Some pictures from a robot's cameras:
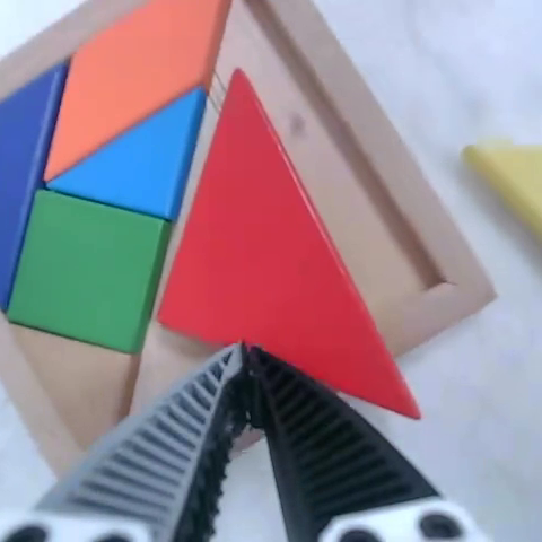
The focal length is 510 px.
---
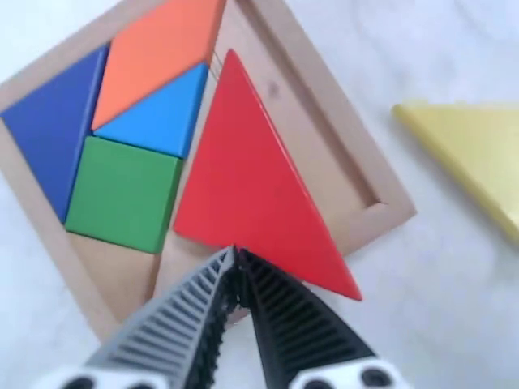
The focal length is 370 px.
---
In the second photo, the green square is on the left.
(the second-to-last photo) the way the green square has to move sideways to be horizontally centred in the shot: right.
